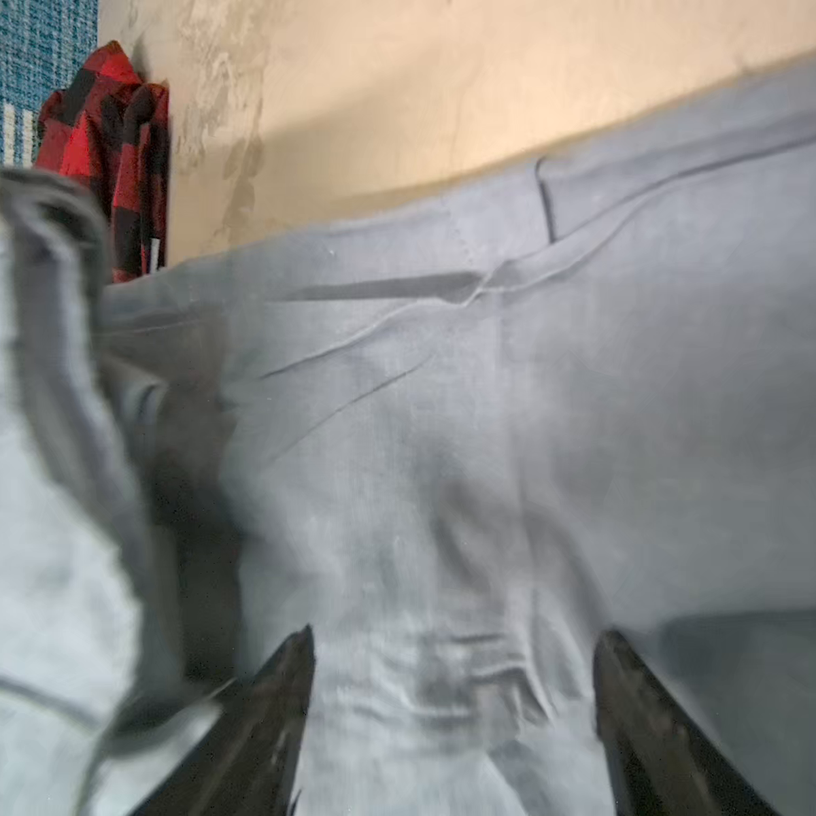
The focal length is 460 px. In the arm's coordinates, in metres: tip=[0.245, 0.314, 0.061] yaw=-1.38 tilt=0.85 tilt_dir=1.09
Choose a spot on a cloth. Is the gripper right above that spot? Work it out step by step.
Cloth: pixel (104, 120)
Going straight down, the gripper lands at: (532, 612)
Error right in the picture ≈ -0.307 m
Error up in the picture ≈ 0.230 m
Picture right, in the arm's axes = (cos(yaw), sin(yaw)) = (cos(-1.38), sin(-1.38)) = (0.190, -0.982)
Picture up, in the arm's axes = (-sin(yaw), cos(yaw)) = (0.982, 0.190)
Move = error right * picture right + error up * picture up = -0.307 * (0.190, -0.982) + 0.230 * (0.982, 0.190) = (0.168, 0.345) m
Target = tip + move = (0.245, 0.314) + (0.168, 0.345) = (0.413, 0.659) m
Length of the move = sqrt(0.168^2 + 0.345^2) = 0.384 m
Lined up (within 0.02 m)? 0.384 >= 0.02, so no
